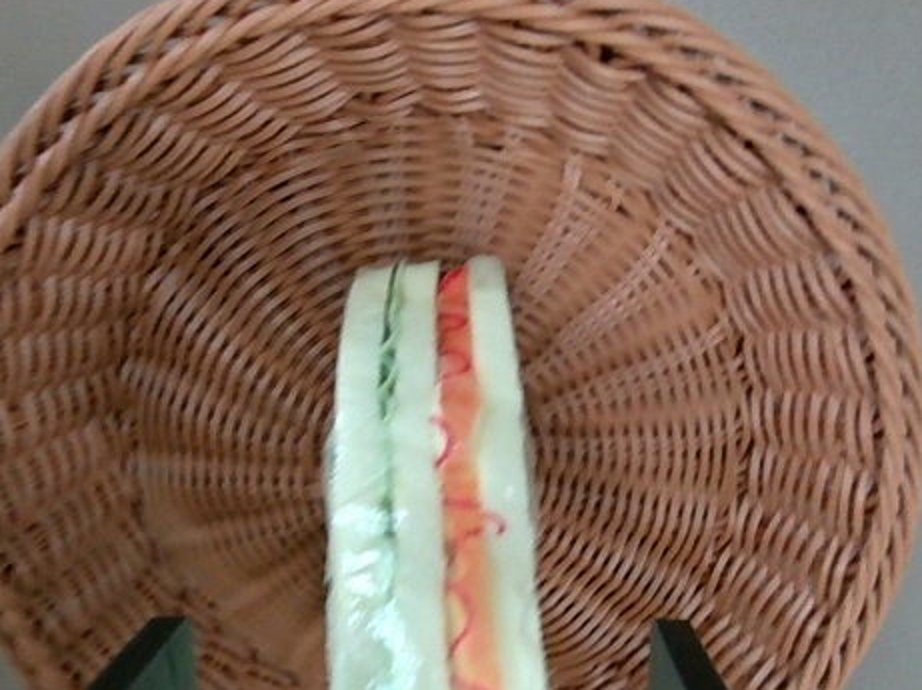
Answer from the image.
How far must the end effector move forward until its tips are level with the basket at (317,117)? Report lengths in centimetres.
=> 9.4 centimetres.
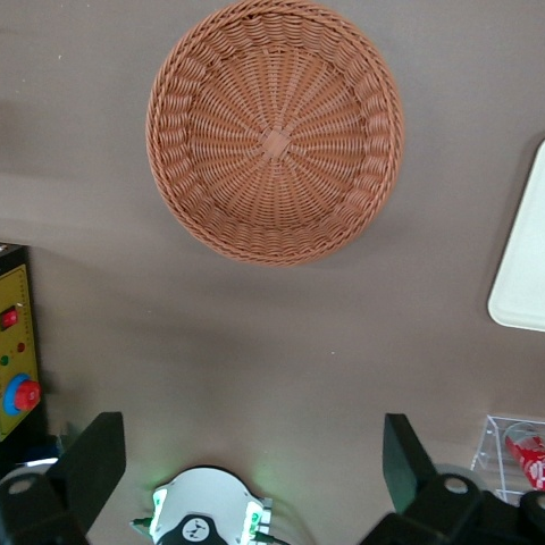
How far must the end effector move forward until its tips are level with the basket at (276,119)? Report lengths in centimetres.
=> 40.3 centimetres.
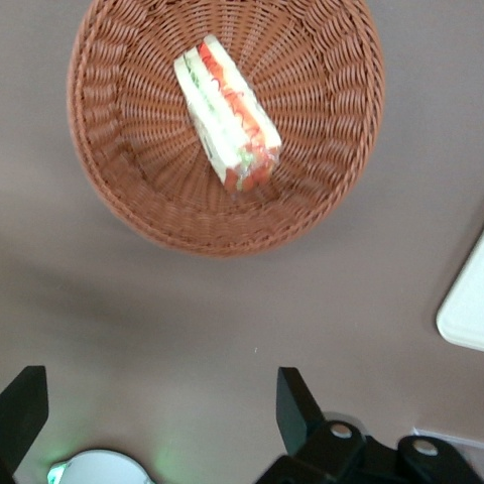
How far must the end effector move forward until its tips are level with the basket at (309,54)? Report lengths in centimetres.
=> 25.1 centimetres.
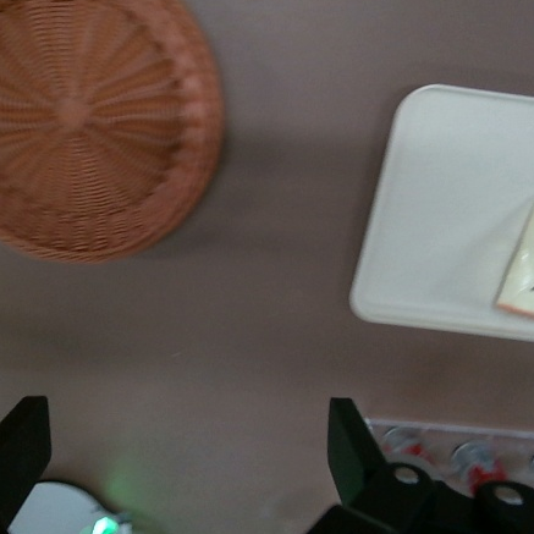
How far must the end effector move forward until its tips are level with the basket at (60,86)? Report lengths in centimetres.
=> 33.2 centimetres.
